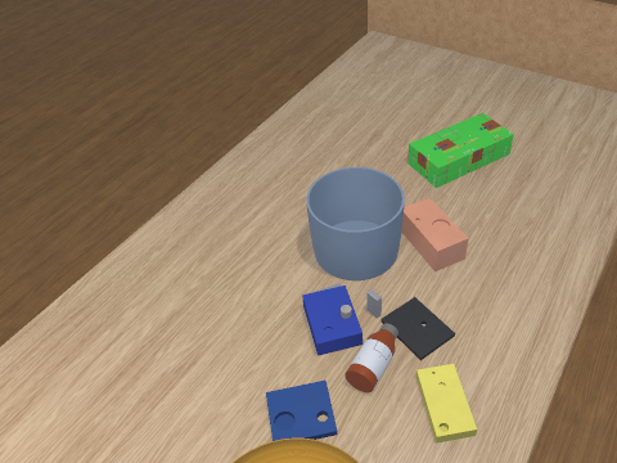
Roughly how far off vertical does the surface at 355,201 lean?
3 degrees.
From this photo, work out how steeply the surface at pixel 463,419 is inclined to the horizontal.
0 degrees.
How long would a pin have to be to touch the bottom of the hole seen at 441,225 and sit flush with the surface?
0.5 cm.
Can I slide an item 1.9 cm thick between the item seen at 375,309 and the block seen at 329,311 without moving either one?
Yes.
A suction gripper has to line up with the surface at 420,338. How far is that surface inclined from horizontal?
0 degrees.
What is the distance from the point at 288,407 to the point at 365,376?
12.7 cm.
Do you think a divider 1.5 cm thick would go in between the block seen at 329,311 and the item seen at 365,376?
No.
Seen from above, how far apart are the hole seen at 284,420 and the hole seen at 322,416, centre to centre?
5.7 cm.
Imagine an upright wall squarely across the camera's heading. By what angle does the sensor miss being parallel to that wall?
44 degrees.
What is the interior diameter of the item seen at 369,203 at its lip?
16.6 cm.
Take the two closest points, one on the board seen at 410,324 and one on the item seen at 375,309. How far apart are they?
0.9 cm.
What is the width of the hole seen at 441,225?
3.4 cm.
